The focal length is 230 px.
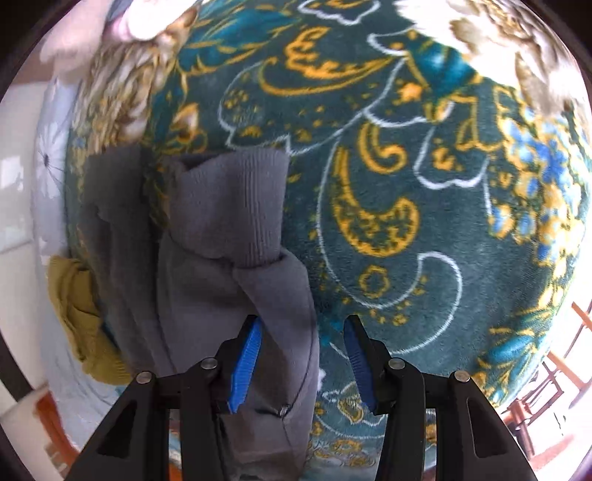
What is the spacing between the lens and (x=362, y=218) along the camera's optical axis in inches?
4.47

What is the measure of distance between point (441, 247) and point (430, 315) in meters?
0.041

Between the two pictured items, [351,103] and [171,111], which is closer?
[351,103]

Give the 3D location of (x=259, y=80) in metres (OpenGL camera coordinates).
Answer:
(-0.023, 0.109, -0.106)

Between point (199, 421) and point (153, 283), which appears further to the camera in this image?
point (153, 283)

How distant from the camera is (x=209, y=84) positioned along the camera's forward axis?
0.383 ft

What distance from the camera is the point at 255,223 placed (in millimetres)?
109

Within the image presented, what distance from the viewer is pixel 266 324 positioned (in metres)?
0.120

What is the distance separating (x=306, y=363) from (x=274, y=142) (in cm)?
13.3

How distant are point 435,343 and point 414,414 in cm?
8.8

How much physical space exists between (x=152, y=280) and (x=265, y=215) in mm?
138

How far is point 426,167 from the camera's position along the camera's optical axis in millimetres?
95

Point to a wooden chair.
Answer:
(547, 388)

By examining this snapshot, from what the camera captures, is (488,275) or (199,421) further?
(488,275)

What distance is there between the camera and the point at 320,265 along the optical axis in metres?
0.128

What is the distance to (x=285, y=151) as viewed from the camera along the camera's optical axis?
0.379ft

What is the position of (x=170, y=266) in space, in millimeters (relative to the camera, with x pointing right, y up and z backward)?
(-87, -6, -139)

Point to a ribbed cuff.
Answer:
(240, 200)

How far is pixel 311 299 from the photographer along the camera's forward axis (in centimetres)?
12.7
